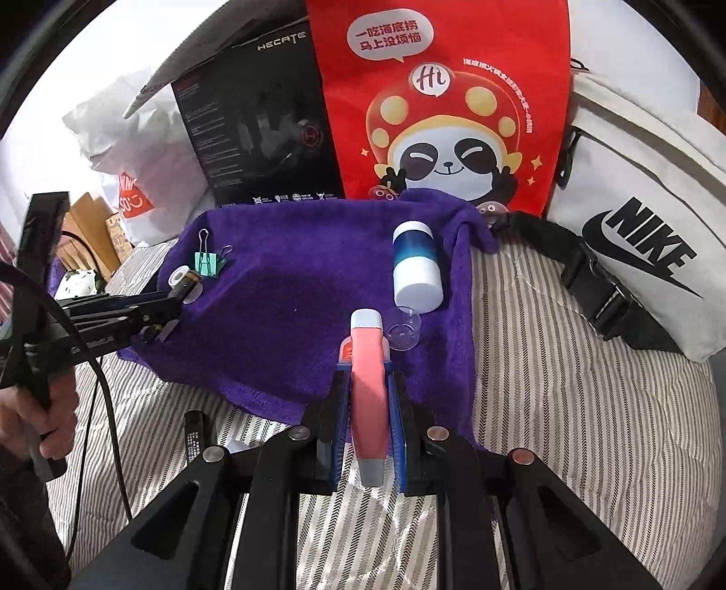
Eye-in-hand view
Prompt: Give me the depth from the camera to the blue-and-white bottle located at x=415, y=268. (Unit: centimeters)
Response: Roughly 19.4 centimeters.

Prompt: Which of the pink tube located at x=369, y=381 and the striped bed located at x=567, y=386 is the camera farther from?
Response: The striped bed, I'd say.

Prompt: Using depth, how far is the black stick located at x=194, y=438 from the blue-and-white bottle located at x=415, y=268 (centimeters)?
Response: Somewhere around 20.7 centimeters.

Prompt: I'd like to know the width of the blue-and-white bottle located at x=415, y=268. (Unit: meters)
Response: It measures about 0.034 meters.

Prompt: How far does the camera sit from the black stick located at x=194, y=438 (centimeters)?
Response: The black stick located at x=194, y=438 sits about 16.0 centimeters away.

